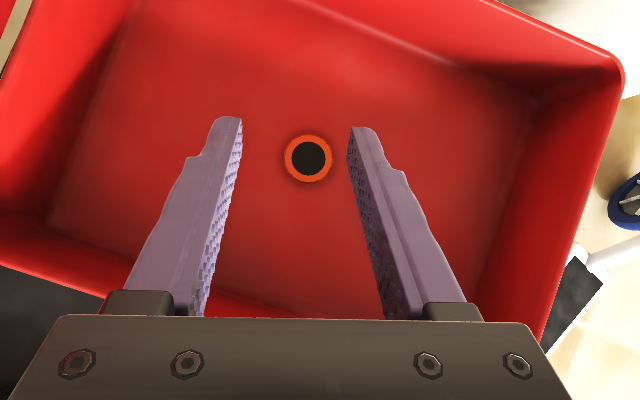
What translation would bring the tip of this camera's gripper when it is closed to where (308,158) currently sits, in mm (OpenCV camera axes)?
(3, 0, 73)

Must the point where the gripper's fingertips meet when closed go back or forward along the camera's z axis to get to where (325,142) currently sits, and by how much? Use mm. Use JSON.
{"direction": "forward", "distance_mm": 75}

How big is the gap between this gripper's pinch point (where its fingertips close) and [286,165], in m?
0.073

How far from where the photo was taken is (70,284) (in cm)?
16.4

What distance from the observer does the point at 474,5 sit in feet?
0.625

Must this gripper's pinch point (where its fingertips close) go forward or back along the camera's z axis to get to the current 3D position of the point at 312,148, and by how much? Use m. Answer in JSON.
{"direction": "forward", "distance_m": 0.073}

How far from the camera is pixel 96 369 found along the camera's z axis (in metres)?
0.053

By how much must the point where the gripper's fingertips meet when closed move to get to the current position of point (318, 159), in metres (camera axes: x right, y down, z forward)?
(0.010, 0.001, 0.074)

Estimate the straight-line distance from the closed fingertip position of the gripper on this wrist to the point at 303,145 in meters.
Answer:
0.073

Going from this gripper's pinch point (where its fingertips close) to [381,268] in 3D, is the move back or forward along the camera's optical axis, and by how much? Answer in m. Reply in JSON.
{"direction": "back", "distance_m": 0.060}

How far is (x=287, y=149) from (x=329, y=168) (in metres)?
0.029

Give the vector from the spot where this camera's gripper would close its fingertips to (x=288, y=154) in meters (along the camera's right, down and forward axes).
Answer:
(-0.009, -0.002, 0.072)

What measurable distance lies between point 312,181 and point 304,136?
2.9 cm

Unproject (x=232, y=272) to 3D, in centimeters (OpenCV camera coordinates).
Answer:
(-5.6, 4.6, 23.6)

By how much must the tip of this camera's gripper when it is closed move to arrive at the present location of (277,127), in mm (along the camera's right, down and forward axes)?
(-17, -20, 74)

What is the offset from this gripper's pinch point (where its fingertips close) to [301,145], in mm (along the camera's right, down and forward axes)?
(-1, -8, 72)

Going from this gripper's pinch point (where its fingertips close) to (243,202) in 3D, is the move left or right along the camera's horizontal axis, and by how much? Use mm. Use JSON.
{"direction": "left", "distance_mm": 38}

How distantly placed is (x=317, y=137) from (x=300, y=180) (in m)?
0.030

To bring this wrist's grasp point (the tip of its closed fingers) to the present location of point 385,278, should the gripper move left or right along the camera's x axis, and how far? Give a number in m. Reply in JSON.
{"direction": "right", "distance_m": 0.028}

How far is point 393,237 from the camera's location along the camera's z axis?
0.335ft
